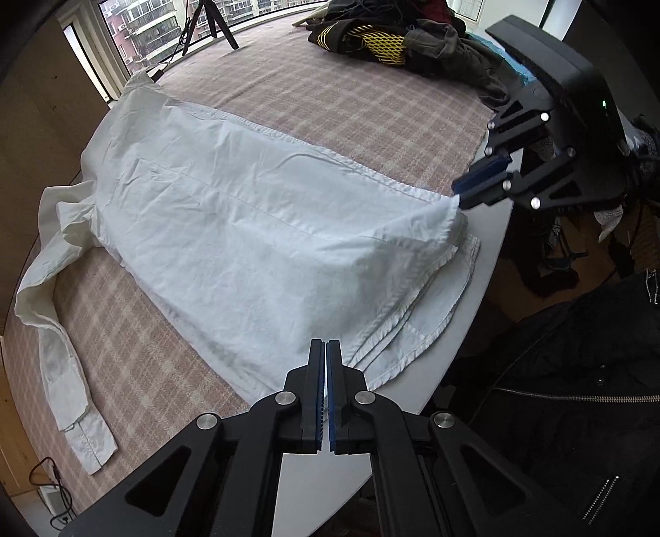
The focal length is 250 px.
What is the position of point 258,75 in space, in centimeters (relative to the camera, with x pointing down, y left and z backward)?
(-28.8, 9.6, -25.8)

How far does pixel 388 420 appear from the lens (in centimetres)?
6.8

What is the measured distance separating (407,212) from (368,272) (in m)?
0.06

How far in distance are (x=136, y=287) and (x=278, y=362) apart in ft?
0.49

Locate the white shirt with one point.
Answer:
[247, 231]

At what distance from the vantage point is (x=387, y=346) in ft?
0.55

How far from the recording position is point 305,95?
23.8 centimetres

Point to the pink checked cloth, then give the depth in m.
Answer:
(355, 95), 0.238 m

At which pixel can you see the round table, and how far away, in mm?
[490, 231], 193 mm

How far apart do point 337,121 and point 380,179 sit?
88 mm

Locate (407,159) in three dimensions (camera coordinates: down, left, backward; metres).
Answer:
(-0.112, -0.075, -0.209)

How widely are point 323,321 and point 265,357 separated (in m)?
0.05

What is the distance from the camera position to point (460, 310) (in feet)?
0.57

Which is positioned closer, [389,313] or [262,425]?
[262,425]

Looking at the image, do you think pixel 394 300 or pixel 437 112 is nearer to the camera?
pixel 394 300

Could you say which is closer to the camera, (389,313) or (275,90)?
(389,313)

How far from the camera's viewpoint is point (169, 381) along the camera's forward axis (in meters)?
0.16

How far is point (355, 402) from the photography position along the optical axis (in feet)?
0.25

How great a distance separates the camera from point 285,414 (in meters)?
0.07

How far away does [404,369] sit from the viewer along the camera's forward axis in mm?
163
